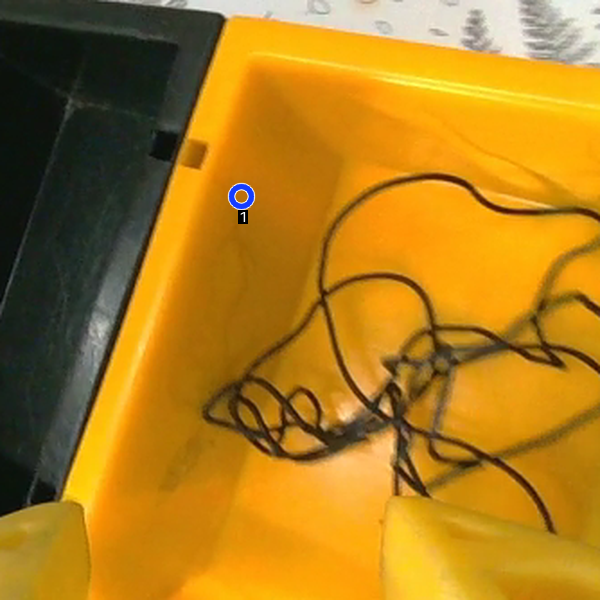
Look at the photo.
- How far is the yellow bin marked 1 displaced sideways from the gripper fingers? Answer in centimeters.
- Right by 0.3 cm
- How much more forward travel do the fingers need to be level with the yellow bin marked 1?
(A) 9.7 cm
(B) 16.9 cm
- A
